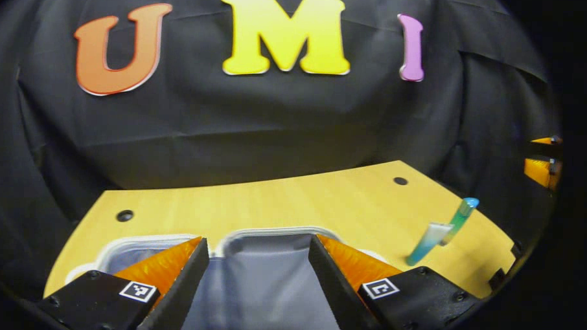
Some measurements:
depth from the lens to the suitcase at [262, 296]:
25.1 cm
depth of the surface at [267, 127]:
50.5 cm
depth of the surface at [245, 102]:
45.6 cm
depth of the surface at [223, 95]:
43.0 cm
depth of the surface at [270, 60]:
42.5 cm
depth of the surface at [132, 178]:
44.2 cm
